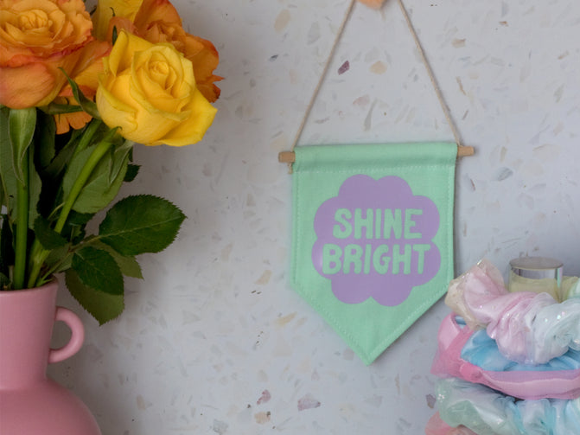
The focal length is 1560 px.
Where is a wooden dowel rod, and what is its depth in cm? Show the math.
Position in the image: (459, 152)
Opposite edges: (279, 158), (474, 150)
Apparent span = √((474 - 279)² + (158 - 150)²) = 195 px
Physical span ≈ 12.2 cm
Depth = focal length × physical span / apparent span = 1560 × 12.2 / 195 = 97.6 cm
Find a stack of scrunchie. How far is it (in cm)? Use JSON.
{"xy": [532, 380], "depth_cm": 91.9}
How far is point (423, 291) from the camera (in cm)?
100.8
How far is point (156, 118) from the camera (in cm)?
81.9
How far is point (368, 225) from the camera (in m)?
0.997
